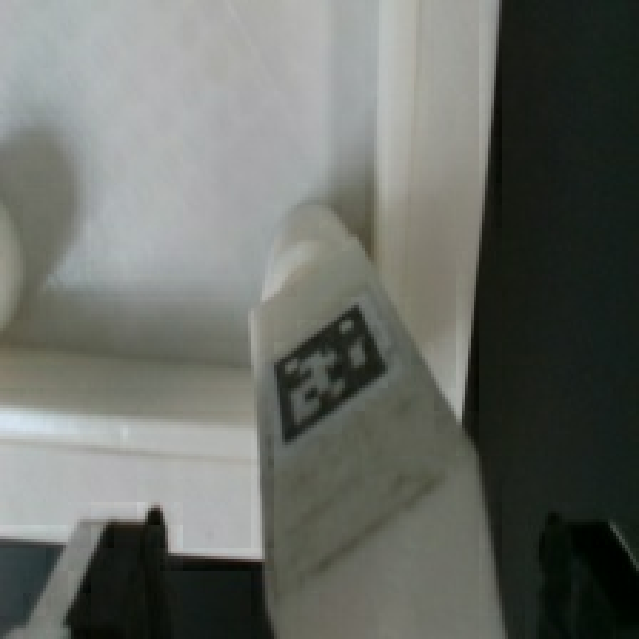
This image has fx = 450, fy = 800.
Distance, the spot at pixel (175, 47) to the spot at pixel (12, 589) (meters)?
Looks like 0.143 meters.
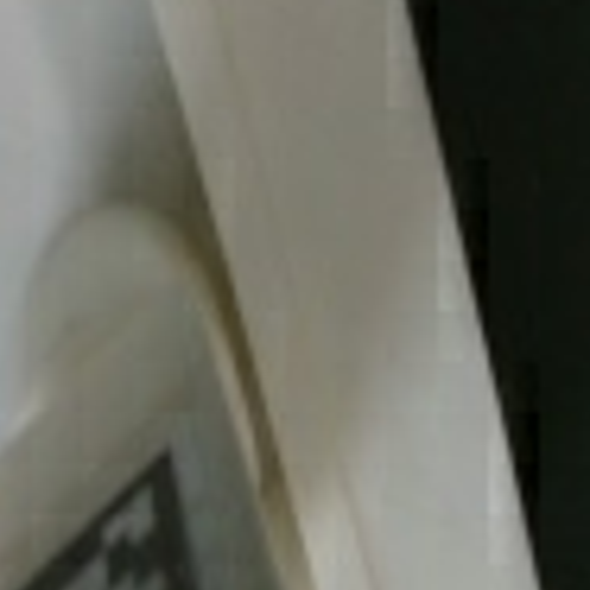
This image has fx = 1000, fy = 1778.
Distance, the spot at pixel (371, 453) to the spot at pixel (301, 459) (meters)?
Looks like 0.009 meters.
